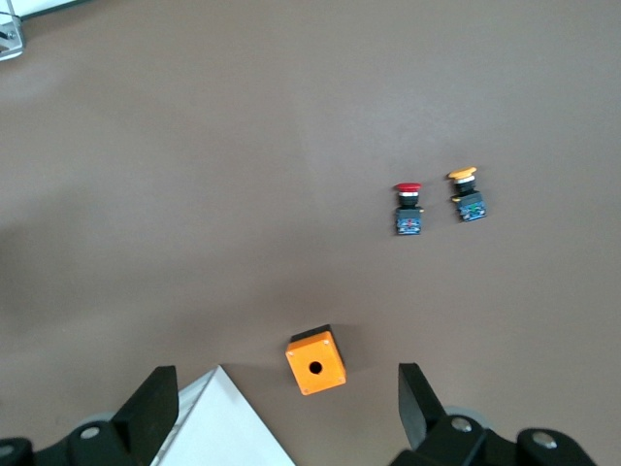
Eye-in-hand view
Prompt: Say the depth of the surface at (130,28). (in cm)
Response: Estimated at 59.3 centimeters.

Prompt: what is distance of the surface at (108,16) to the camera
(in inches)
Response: Maybe 23.4 inches.

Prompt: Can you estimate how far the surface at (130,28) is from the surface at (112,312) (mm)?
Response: Just about 478 millimeters.

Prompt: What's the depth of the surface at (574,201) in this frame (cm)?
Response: I'd estimate 57.2 centimeters.

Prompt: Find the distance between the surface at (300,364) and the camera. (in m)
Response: The surface at (300,364) sits about 0.584 meters away.

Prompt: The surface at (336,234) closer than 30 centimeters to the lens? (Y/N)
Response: N.

